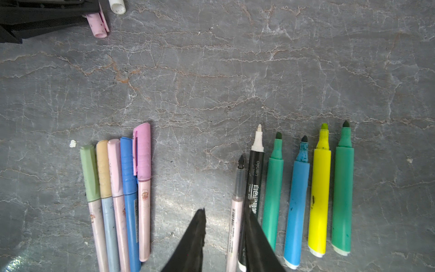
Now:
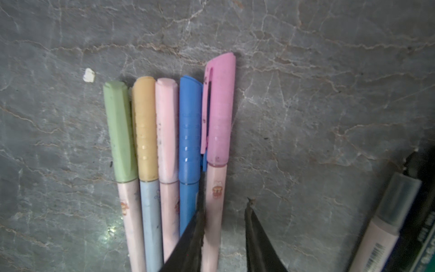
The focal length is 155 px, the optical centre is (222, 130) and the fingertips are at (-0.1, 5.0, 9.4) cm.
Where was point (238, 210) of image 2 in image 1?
[163, 207]
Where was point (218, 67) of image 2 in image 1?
[139, 130]
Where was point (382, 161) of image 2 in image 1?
[232, 163]
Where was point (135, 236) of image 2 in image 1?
[99, 236]
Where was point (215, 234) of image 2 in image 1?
[145, 224]
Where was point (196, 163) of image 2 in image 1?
[132, 182]
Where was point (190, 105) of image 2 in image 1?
[126, 151]
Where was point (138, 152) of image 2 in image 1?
[100, 182]
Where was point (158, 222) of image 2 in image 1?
[114, 223]
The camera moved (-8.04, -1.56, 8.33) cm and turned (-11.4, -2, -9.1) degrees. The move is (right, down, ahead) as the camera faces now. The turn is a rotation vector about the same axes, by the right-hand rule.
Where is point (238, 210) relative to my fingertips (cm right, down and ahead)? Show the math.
Same point in image 1: (163, 207)
Lens distortion: small
With the camera's turn undone = (163, 207) rotated by (11.4, 2, 9.1) degrees = (165, 162)
Parallax in x = 165 - 238 = -73 px
Pixels from centre = 165 - 222 = -57 px
Depth = (focal length * move right - pixels from centre * move ahead) / parallax = (155 * (-8.04) - (-57) * 8.33) / (-73) = (-1246.2 - (-474.81)) / (-73) = -771.39 / (-73) = 10.6 cm
Right of the camera ~ 1.1 cm
Down from the camera ~ 5.1 cm
From the fingertips = (right, down, depth) - fingertips = (1.1, 5.1, 10.6) - (-0.1, 5.0, 9.4) = (1.2, 0.1, 1.2) cm
Would closing now pinch that exact spot? maybe
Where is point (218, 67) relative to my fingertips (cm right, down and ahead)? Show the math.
Same point in image 1: (139, 130)
Lens distortion: small
With the camera's turn undone = (139, 130) rotated by (11.4, 2, 9.1) degrees = (147, 86)
Parallax in x = 147 - 218 = -71 px
Pixels from centre = 147 - 222 = -75 px
Depth = (focal length * move right - pixels from centre * move ahead) / parallax = (155 * (-8.04) - (-75) * 8.33) / (-71) = (-1246.2 - (-624.75)) / (-71) = -621.45 / (-71) = 8.8 cm
Right of the camera ~ -0.3 cm
Down from the camera ~ -3.4 cm
From the fingertips = (right, down, depth) - fingertips = (-0.3, -3.4, 8.8) - (-0.1, 5.0, 9.4) = (-0.2, -8.4, -0.6) cm
Would closing now pinch that exact spot? no
